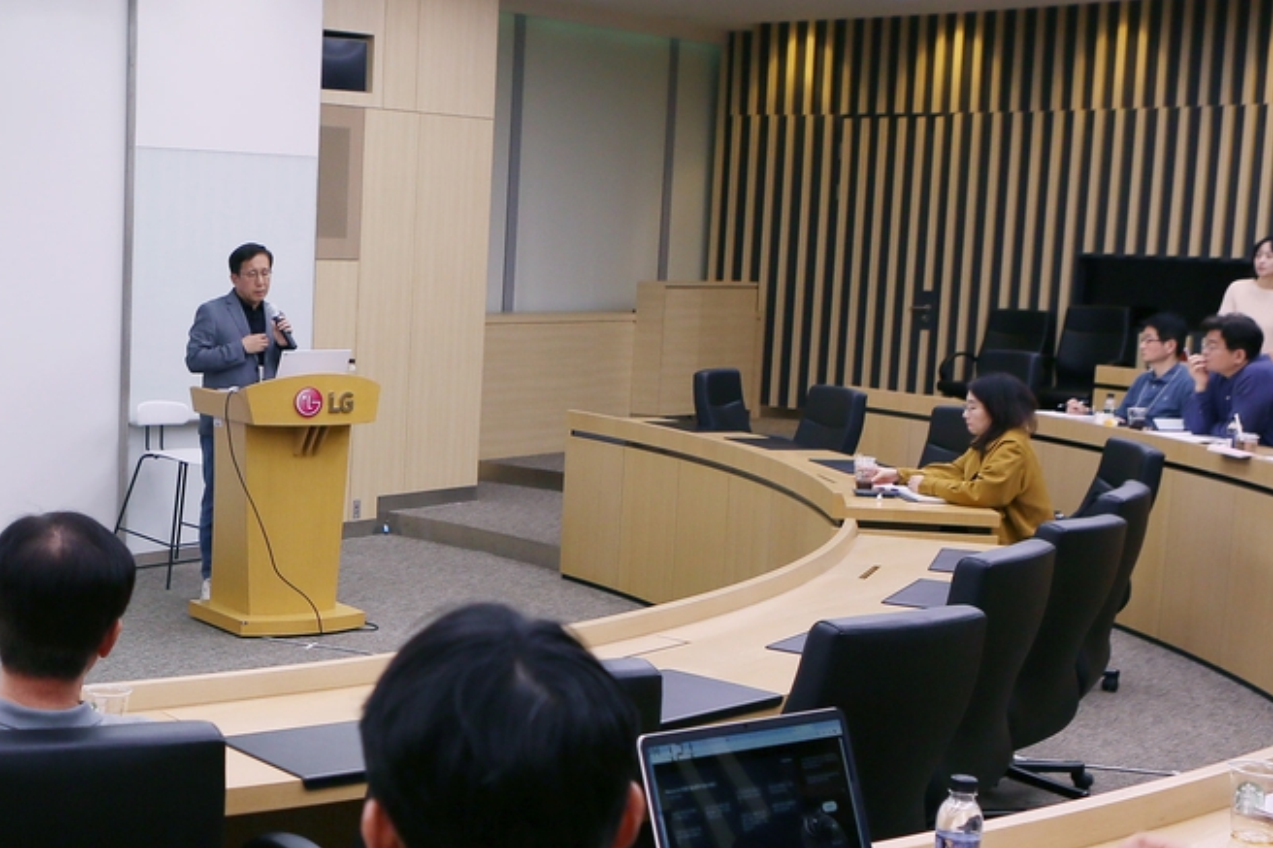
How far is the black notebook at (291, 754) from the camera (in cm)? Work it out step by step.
Opposite edges: (226, 743), (359, 726)
Physical size ≈ 24.3 cm
Size in the image = √((359 - 226)² + (743 - 726)²) = 134 px
Focal length ≈ 1980 px
Depth = focal length × physical size / size in the image = 1980 × 24.3 / 134 = 359.1 cm
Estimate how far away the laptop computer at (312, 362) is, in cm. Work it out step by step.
Opposite edges: (279, 364), (354, 359)
Physical size ≈ 32.6 cm
Size in the image = √((354 - 279)² + (364 - 359)²) = 75 px
Depth = focal length × physical size / size in the image = 1980 × 32.6 / 75 = 860.6 cm
